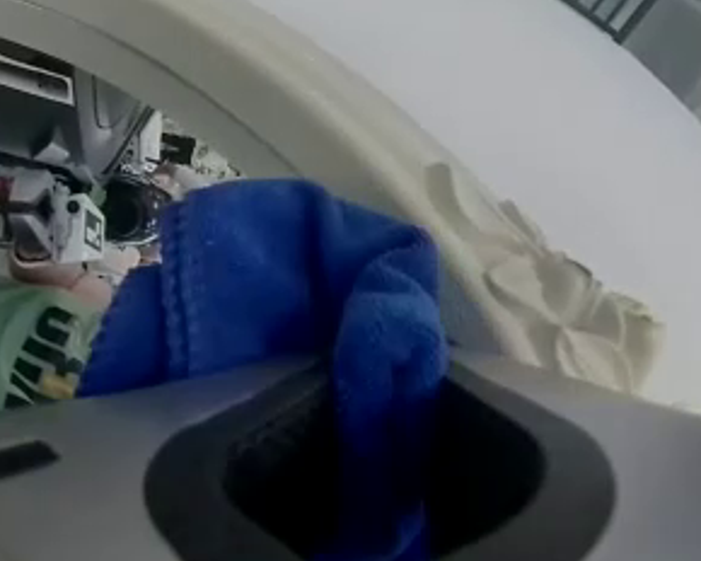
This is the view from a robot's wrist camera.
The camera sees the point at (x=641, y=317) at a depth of 4 inches.
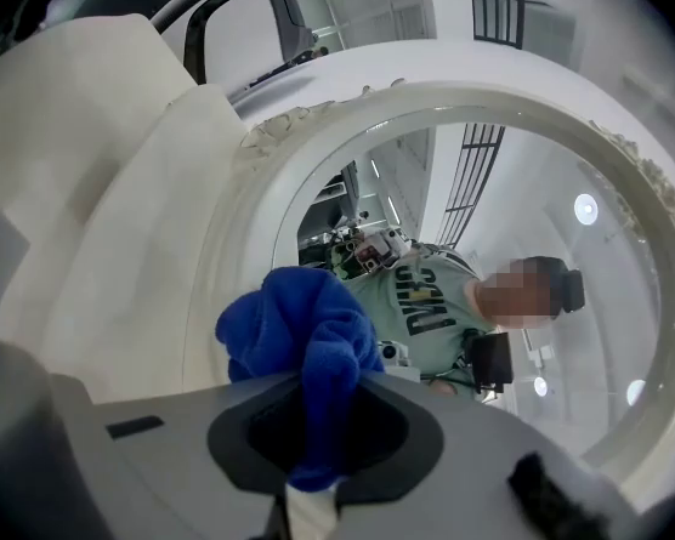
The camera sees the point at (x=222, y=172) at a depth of 10 inches.
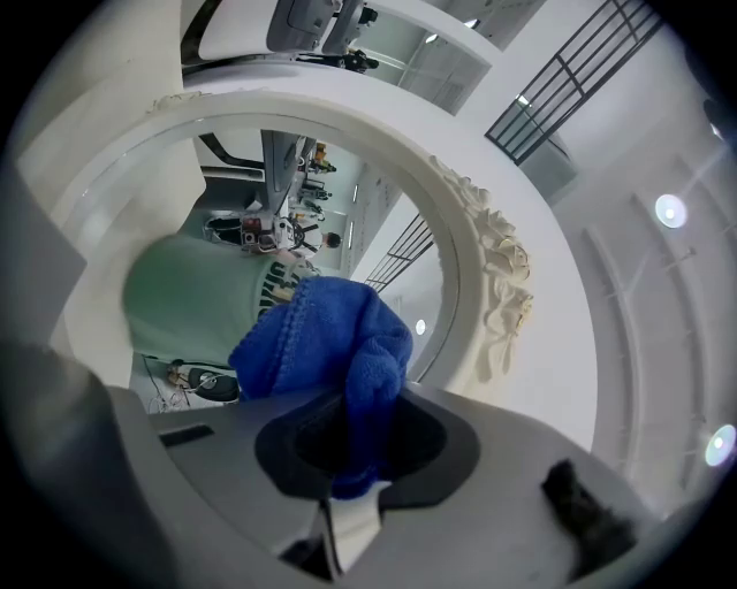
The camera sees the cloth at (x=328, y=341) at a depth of 4 inches.
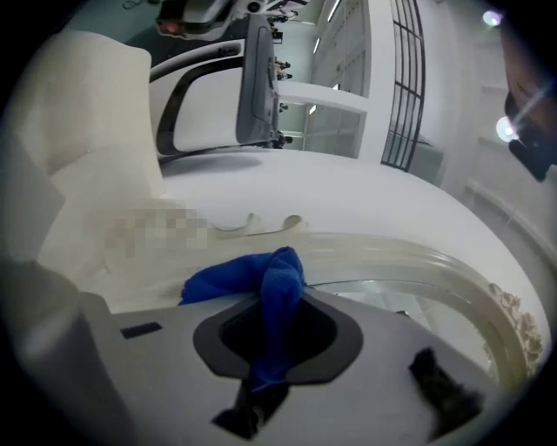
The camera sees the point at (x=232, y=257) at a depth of 4 inches.
